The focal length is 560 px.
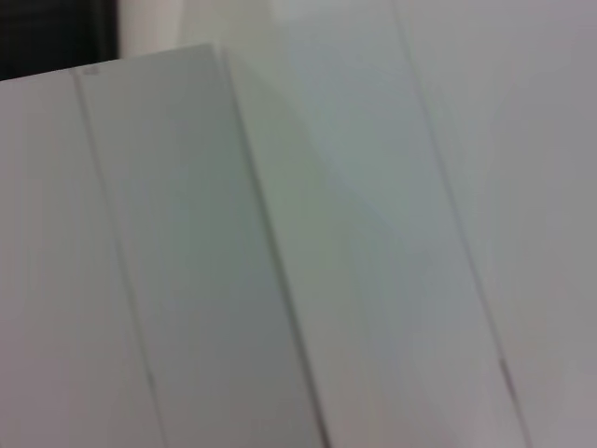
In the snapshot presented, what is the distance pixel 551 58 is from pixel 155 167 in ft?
3.669

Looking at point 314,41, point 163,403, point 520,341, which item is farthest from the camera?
point 163,403

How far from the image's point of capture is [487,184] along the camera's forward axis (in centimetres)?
58.9

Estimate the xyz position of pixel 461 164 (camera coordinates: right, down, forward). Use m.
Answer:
(0.172, -0.067, 0.623)

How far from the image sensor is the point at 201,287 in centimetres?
141.7

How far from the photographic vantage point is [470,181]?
2.014ft

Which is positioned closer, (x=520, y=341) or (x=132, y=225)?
(x=520, y=341)

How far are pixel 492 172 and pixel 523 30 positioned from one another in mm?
141

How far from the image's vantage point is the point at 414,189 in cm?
72.4

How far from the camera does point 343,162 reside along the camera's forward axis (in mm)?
893

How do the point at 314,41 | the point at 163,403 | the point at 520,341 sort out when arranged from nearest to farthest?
the point at 520,341
the point at 314,41
the point at 163,403

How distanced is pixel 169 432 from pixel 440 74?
1.128 metres

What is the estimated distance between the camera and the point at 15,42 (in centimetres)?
345.0

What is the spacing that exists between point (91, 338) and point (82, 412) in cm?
17.7

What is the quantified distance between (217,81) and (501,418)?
1070mm

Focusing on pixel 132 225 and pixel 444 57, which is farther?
pixel 132 225

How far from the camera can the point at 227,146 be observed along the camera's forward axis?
1435 mm

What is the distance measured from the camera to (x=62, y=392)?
1382 millimetres

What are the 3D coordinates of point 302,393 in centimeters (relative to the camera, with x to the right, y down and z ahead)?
(-0.5, 41.4, 139.7)

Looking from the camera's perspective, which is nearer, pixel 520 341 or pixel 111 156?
pixel 520 341

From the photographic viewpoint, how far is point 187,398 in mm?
1396

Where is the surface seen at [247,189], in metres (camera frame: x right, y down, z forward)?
(-0.145, -0.091, 1.433)

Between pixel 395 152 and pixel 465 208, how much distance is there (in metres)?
0.151
